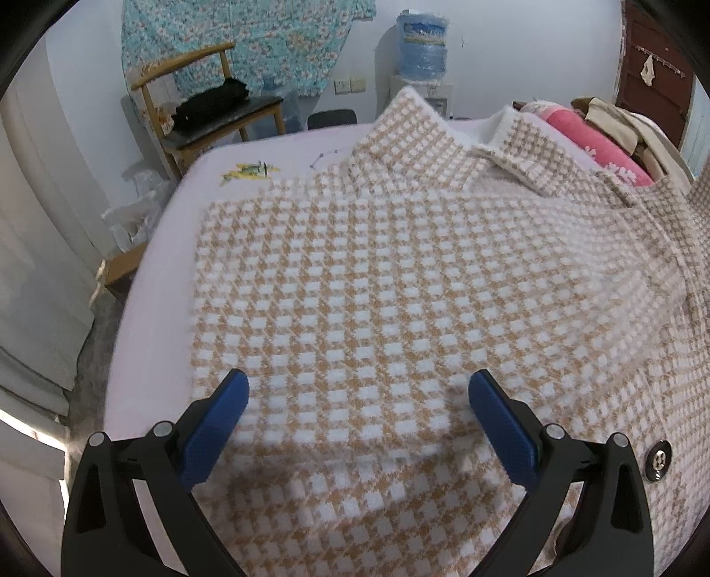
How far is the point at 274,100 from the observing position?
71.4cm

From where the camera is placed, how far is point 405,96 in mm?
213

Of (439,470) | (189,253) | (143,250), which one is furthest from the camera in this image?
(143,250)

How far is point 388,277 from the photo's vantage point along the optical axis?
151 millimetres

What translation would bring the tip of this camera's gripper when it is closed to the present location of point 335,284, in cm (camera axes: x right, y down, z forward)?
(-1.0, -4.2, 1.9)

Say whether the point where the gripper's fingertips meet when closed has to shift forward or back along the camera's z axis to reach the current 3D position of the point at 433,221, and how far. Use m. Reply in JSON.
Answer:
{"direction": "forward", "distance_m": 0.039}

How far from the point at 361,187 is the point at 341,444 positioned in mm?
173

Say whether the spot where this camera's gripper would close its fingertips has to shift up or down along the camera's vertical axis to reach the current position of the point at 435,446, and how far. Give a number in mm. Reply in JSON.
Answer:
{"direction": "down", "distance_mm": 30}

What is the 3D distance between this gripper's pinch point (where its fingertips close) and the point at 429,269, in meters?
0.070

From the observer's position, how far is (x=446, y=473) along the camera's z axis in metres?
0.096

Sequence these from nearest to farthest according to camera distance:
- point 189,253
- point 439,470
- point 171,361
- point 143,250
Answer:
point 439,470
point 171,361
point 189,253
point 143,250

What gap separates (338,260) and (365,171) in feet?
0.310

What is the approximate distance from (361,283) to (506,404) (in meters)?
0.098

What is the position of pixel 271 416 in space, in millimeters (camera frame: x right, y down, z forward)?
(-38, 54, 112)

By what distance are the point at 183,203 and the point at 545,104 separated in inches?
25.05

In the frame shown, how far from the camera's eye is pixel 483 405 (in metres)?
0.091

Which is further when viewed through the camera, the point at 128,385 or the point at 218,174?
the point at 218,174

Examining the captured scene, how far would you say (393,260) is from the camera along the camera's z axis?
15.6cm

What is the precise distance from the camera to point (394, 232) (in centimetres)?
16.6

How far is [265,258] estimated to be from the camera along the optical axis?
0.158m

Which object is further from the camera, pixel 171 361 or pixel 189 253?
pixel 189 253

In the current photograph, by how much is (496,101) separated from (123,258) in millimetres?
2020

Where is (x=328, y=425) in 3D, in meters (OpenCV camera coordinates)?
(-0.011, 0.055, 0.109)

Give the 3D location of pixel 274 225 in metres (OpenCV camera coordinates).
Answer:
(-0.051, -0.046, 0.167)

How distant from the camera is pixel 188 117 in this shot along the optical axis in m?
0.621

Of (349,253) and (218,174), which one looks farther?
(218,174)

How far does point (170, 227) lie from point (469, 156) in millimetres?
300
